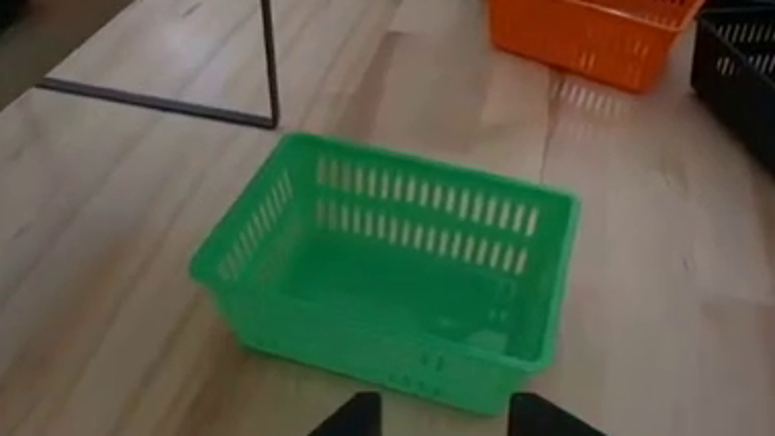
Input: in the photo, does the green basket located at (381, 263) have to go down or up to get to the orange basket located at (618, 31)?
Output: Up
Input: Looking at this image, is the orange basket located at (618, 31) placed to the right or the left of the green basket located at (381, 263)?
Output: Right
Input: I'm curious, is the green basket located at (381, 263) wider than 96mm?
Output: Yes
